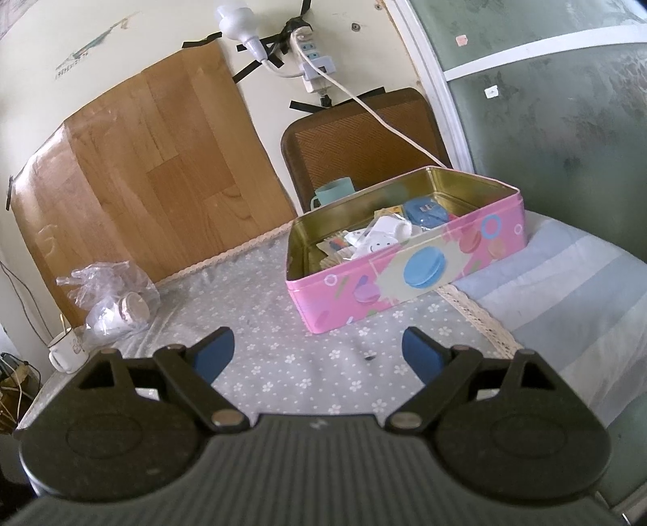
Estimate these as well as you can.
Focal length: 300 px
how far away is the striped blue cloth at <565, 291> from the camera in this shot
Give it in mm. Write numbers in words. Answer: two hundred nineteen millimetres
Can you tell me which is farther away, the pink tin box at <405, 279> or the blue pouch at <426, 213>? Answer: the blue pouch
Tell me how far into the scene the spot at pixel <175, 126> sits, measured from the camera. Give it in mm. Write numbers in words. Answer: five hundred forty-nine millimetres
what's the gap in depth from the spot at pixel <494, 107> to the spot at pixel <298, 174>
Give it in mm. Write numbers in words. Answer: one hundred eighty-seven millimetres
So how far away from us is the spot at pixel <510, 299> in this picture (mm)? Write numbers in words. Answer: two hundred fifty millimetres
